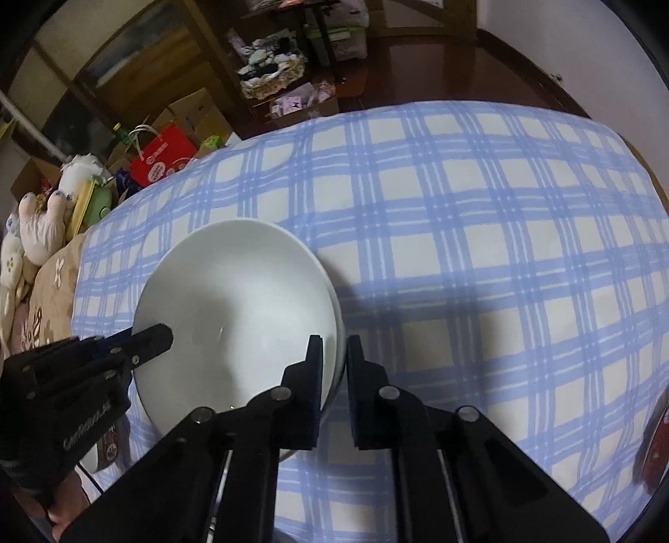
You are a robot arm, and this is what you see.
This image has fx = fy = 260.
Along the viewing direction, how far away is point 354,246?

Around 16.8 centimeters

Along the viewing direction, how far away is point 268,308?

Around 16.5 centimeters

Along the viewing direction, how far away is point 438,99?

Around 81.2 centimeters

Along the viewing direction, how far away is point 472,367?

Around 12.8 centimeters

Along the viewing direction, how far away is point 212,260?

Around 15.2 centimeters

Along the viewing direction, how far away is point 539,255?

Around 13.4 centimeters

